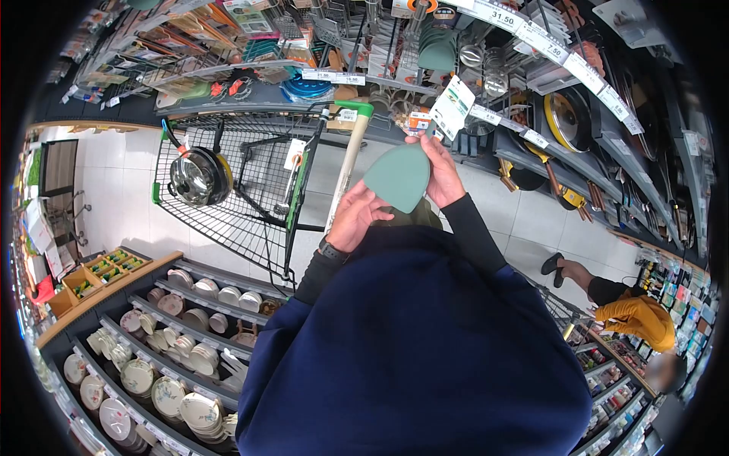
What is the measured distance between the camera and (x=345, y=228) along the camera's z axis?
15.02 inches

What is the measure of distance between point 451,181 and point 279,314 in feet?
1.31

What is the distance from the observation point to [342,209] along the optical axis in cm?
39.6

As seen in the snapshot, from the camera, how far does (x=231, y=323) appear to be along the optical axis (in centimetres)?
122.4

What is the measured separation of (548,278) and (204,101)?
3.08m

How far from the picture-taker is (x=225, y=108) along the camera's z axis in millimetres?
939

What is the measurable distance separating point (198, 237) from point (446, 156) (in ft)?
6.50

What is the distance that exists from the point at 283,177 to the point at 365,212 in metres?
0.75

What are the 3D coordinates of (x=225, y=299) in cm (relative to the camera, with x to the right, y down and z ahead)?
(-108.7, 46.9, 148.4)

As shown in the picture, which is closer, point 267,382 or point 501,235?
point 267,382

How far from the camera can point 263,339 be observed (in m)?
0.35

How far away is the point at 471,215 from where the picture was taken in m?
0.38

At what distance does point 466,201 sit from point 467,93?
0.28 metres

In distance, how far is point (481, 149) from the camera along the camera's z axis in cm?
132.1

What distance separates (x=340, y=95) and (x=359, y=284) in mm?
948

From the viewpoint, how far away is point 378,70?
2.028ft

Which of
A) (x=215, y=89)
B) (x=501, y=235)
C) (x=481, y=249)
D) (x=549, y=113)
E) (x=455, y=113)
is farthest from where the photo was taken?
(x=501, y=235)

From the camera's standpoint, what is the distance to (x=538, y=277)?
5.753 feet

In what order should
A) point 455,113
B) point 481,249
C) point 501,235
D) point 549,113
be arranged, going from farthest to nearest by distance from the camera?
point 501,235
point 549,113
point 455,113
point 481,249

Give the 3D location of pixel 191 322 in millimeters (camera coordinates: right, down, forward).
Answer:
(-1182, 566, 1143)

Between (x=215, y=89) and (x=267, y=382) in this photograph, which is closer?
(x=267, y=382)

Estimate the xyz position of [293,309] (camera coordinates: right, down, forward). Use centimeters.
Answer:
(-14.7, 13.7, 41.7)

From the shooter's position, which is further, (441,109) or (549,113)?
(549,113)
